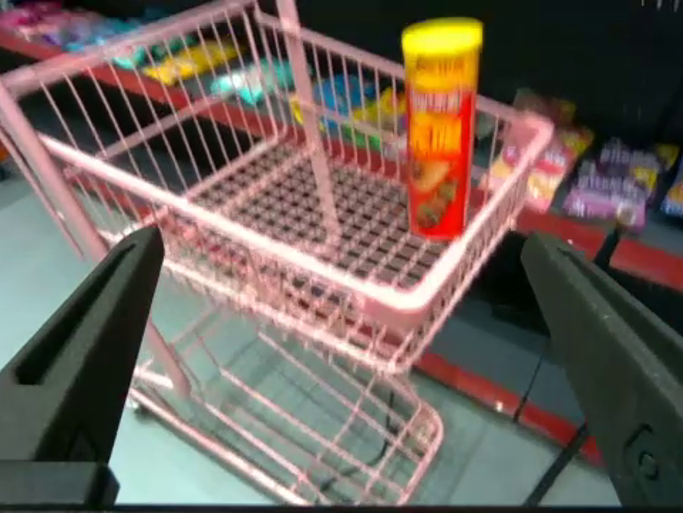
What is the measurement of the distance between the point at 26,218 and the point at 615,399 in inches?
71.00

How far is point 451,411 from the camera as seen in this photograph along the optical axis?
102.1 centimetres

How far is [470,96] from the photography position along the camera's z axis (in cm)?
43.3

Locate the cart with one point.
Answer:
(226, 228)

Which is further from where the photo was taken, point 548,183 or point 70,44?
point 70,44

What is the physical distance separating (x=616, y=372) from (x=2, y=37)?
1.692m

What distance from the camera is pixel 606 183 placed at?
72.0 centimetres

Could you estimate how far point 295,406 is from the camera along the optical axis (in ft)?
3.303

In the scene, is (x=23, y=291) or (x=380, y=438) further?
(x=23, y=291)

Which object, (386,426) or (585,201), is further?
(386,426)

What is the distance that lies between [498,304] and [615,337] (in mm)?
1038

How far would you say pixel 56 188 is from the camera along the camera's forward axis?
1.416ft

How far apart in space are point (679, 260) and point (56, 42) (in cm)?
144.3

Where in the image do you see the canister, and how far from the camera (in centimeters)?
(440, 128), 45.0 centimeters

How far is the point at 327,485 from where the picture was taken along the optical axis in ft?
2.933

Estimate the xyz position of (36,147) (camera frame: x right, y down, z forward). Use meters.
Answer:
(-0.281, -0.100, 0.410)

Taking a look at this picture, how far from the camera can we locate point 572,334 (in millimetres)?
109

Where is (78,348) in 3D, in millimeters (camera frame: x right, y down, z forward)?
(-50, 18, 85)

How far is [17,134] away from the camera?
0.399 metres
